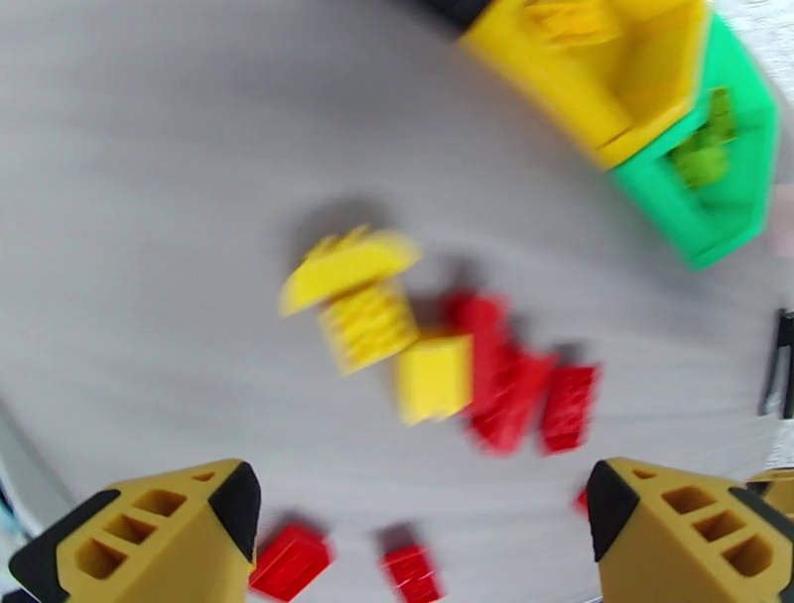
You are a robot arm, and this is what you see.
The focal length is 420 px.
A vertical line starts at the photo's centre and slides sideways. To cross the green container located at (707, 220) before reaching a side edge, which way should it slide, right or left?
Answer:
Right
Which half of the photo, right or left, would you crop off to keep the part of the green container located at (707, 220)?
Answer:
Left
